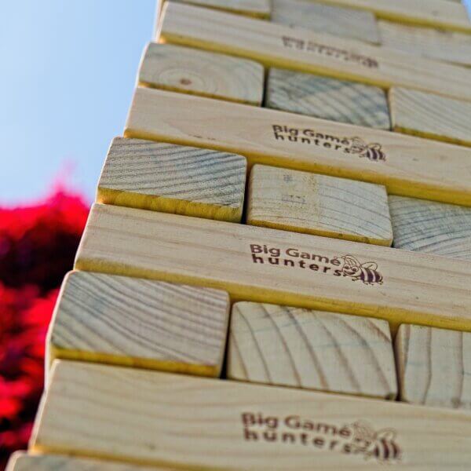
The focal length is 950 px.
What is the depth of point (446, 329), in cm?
34.8
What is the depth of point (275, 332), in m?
0.33
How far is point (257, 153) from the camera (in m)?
0.39
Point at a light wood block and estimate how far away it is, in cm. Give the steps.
Location: (139, 323)
Endpoints: (54, 315), (225, 333)
Apparent size = sqrt((225 - 54)^2 + (333 - 315)^2) = 172 px
Physical size ≈ 5.8 cm
Distance from the camera = focal length * physical size / apparent size = 950 * 5.8 / 172 = 32.0 cm
